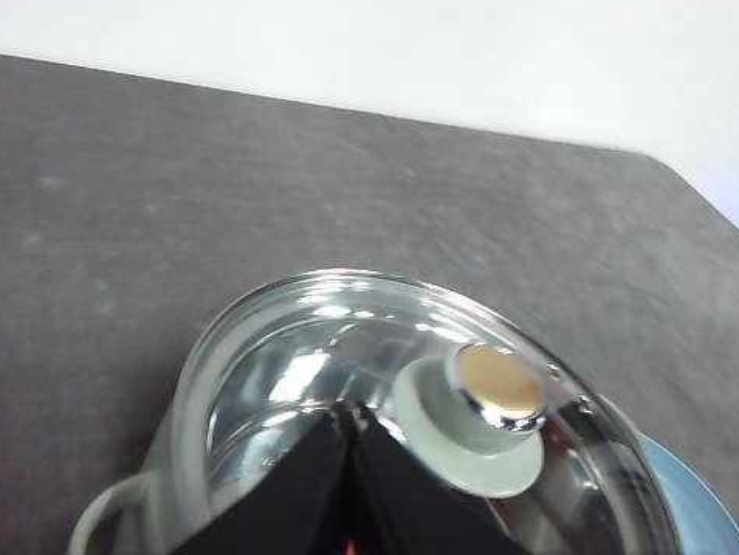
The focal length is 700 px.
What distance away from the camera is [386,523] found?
8.6 centimetres

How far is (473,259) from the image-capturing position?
73.0 centimetres

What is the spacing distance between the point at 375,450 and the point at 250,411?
0.799 feet

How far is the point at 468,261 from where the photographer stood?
724mm

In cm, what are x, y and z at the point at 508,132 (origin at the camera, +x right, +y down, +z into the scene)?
(20.0, -20.9, 102.2)

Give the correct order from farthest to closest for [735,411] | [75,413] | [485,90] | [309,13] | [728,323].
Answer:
1. [485,90]
2. [728,323]
3. [309,13]
4. [735,411]
5. [75,413]

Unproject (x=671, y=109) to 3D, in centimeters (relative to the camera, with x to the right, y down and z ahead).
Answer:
(45.8, -25.5, 109.0)

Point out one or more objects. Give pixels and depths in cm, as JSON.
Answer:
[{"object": "plate", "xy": [701, 506], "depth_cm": 55.7}, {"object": "lid", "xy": [290, 377], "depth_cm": 36.5}, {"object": "knob", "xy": [491, 406], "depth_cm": 27.0}]

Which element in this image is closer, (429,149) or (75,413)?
(75,413)

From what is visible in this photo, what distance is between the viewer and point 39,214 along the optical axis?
1.755 feet

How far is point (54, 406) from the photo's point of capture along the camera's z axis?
41.6cm

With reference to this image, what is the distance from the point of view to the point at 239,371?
0.335 m

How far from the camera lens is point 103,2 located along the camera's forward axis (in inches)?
26.98

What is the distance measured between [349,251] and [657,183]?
0.659 m

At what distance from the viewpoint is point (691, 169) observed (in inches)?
47.47

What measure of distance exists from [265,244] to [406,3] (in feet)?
1.214

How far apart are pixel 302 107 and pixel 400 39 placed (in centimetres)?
14.1

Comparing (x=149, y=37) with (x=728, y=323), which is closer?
(x=149, y=37)
